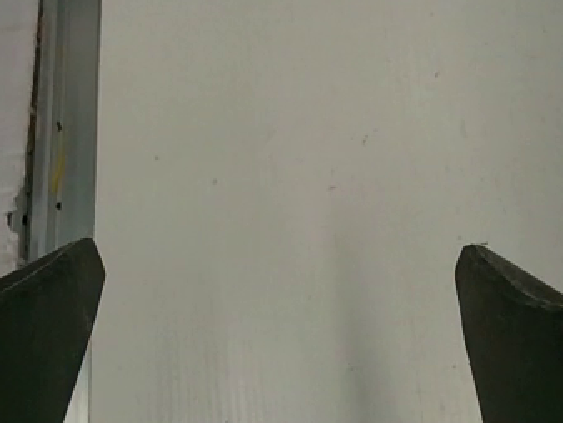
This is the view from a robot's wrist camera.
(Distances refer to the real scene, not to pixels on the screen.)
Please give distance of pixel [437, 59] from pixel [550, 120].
7.2 cm
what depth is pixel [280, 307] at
33.8 cm
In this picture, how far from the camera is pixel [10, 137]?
39.3 cm
